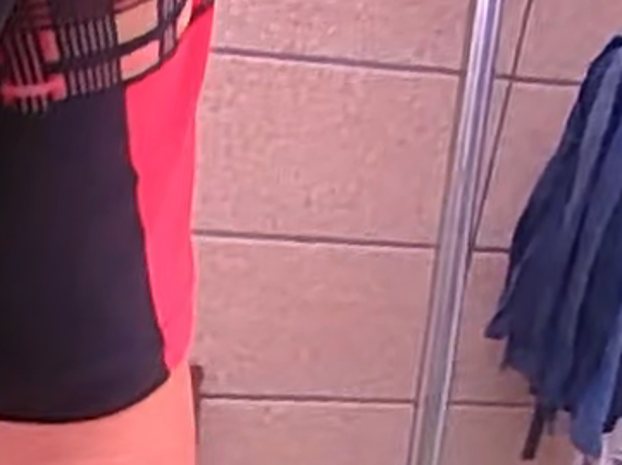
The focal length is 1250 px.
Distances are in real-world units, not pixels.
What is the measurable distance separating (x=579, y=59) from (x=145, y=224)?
780 mm

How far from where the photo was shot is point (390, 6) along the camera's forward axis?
1012mm

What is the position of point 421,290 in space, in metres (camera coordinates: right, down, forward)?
(0.096, 0.050, 1.105)

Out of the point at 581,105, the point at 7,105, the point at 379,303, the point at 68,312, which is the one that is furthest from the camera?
the point at 379,303

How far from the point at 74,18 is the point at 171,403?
11.1 cm

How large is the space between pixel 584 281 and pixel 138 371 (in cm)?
73.7

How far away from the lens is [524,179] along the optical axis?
1.058 metres

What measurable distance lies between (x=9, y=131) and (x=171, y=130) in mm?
44

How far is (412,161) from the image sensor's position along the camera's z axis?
3.473 ft

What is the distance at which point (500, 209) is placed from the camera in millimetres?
1073

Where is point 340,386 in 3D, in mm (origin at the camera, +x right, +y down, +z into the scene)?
(26, 139, 1137)

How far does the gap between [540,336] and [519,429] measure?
0.177 m

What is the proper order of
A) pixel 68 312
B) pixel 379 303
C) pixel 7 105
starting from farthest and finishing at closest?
pixel 379 303
pixel 68 312
pixel 7 105

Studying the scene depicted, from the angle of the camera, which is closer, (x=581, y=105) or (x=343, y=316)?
(x=581, y=105)

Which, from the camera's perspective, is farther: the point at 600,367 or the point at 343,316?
the point at 343,316

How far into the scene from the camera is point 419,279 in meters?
1.105

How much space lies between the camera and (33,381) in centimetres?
30.8

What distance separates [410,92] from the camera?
105.5 centimetres

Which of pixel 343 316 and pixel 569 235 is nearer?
pixel 569 235

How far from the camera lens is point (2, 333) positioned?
0.297m

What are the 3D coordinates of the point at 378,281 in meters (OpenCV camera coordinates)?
(0.060, 0.044, 1.131)

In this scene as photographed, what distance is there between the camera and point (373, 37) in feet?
3.367
